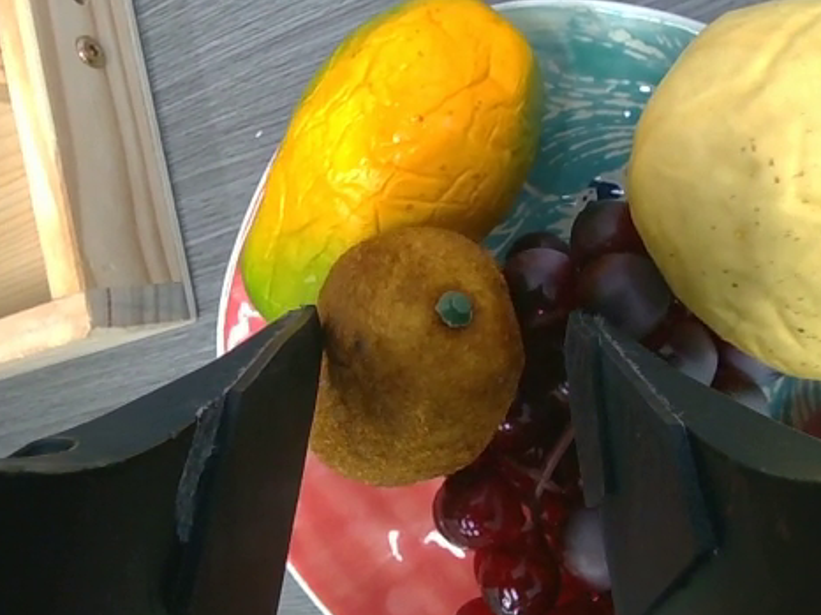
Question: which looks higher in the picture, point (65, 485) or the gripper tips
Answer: The gripper tips.

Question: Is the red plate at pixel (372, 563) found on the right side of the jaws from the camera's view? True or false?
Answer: False.

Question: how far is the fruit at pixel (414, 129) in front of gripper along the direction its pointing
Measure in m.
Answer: 0.042 m.

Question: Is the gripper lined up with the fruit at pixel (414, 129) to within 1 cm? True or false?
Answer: False.

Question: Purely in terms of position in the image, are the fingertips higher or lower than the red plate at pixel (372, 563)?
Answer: Higher.

